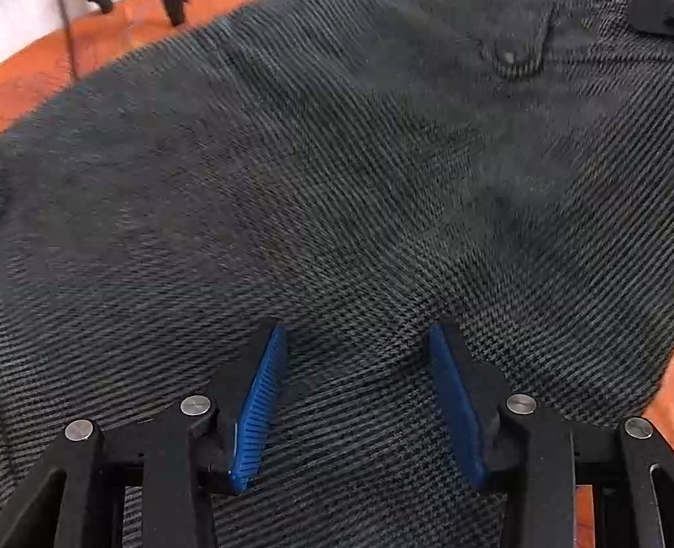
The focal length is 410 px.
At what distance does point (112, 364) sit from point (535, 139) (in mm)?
174

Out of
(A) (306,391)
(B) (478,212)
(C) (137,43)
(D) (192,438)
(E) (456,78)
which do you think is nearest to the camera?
(D) (192,438)

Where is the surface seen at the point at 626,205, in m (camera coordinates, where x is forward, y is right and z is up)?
(0.111, 0.098, 0.021)

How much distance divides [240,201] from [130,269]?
0.153 feet

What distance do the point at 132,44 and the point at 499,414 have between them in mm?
289

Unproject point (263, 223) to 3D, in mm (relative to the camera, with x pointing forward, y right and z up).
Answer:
(139, -26, 17)

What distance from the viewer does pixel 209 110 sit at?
0.15 meters

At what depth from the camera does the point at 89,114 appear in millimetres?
149

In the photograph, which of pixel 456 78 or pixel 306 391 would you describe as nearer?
pixel 306 391

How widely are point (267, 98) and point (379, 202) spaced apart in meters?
0.07

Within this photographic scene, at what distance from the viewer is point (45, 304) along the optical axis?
121 millimetres

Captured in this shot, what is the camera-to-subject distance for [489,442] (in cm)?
7.1

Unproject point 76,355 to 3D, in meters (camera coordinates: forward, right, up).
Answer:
(0.115, -0.088, -0.030)

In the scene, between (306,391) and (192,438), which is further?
(306,391)

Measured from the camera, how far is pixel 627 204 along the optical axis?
0.364 ft

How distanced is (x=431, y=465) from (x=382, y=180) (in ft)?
0.32

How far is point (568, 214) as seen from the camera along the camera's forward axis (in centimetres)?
12.0

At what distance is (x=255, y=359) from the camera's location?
0.323 feet

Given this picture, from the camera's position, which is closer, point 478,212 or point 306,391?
point 306,391

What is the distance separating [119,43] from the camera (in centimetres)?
22.0

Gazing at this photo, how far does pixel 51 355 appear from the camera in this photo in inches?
4.48

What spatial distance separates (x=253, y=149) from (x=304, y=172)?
0.02 m

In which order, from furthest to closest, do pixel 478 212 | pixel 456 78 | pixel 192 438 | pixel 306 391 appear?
pixel 456 78 > pixel 478 212 > pixel 306 391 > pixel 192 438
